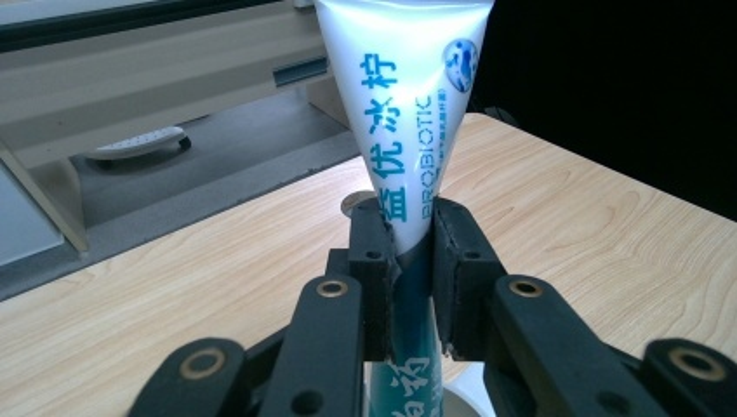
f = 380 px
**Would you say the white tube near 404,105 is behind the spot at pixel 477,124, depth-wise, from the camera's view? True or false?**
false

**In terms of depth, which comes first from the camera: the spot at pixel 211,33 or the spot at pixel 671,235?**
the spot at pixel 671,235

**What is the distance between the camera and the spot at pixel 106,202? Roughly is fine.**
about 148 cm

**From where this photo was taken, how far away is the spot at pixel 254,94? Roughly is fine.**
about 133 cm

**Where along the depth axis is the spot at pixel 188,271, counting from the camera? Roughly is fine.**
about 34 cm

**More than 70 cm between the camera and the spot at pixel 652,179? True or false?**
true

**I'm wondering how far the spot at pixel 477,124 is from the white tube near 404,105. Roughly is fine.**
about 46 cm

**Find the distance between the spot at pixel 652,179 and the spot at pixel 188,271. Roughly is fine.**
about 114 cm

